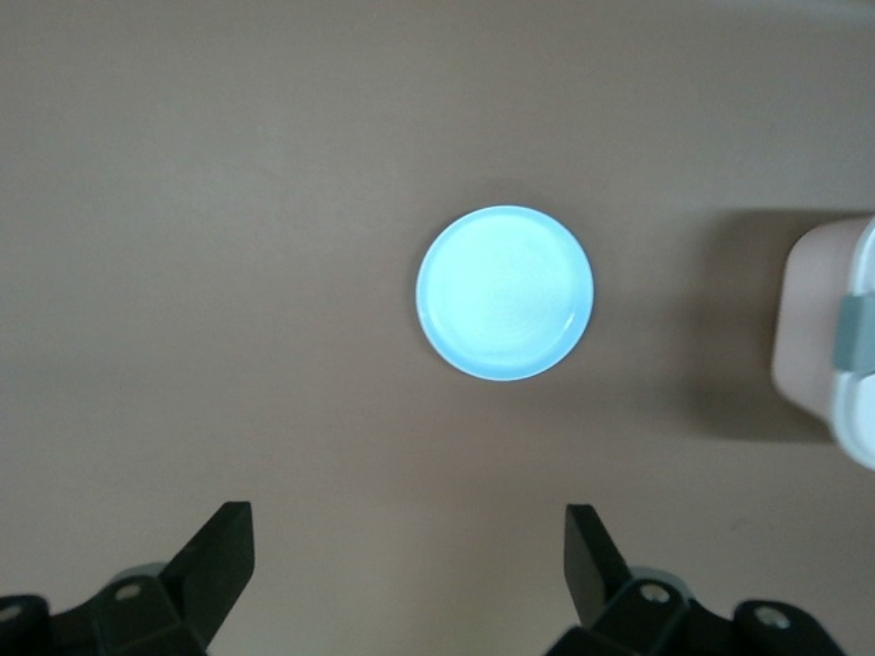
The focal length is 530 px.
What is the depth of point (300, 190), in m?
0.567
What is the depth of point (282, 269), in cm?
58.1
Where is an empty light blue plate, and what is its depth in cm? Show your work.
Pixel: (506, 293)
Opposite edges: (416, 293), (594, 293)
Size in pixels = 594 − 416 = 178 px
Real size ≈ 18.9 cm
Depth = focal length × real size / size in pixels = 530 × 18.9 / 178 = 56.3 cm
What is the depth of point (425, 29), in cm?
53.8
